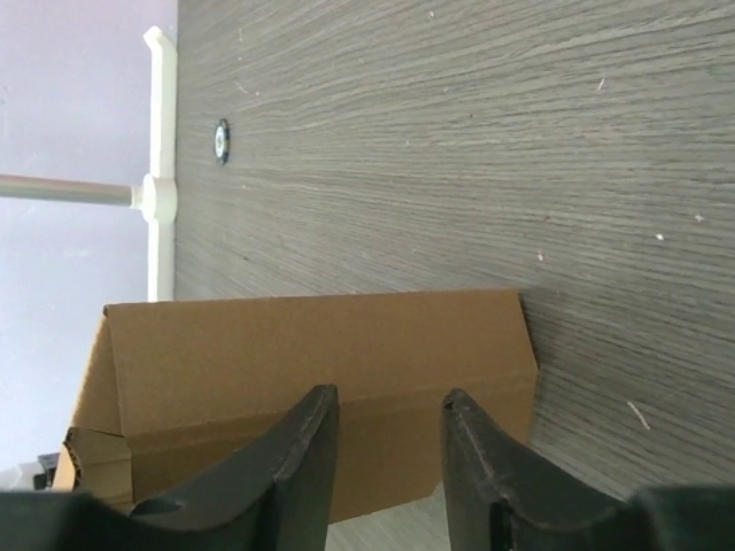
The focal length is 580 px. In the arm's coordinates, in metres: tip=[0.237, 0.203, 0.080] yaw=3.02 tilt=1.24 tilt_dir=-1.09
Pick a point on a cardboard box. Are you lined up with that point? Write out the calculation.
Cardboard box: at (204, 368)
Spot straight below the gripper: (573, 386)
Offset right in the image ≈ -0.021 m
Offset up in the image ≈ 0.008 m
Image right, in the arm's axes = (cos(yaw), sin(yaw)) = (cos(3.02), sin(3.02)) = (-0.993, 0.121)
Image up, in the arm's axes = (-sin(yaw), cos(yaw)) = (-0.121, -0.993)
Move = offset right × image right + offset up × image up = -0.021 × (-0.993, 0.121) + 0.008 × (-0.121, -0.993) = (0.020, -0.010) m
Goal = tip + move = (0.237, 0.203) + (0.020, -0.010) = (0.257, 0.193) m
Length of the move = √(0.020² + (-0.010)²) = 0.022 m
Lined up (within 0.02 m)? 0.022 ≥ 0.02, so no
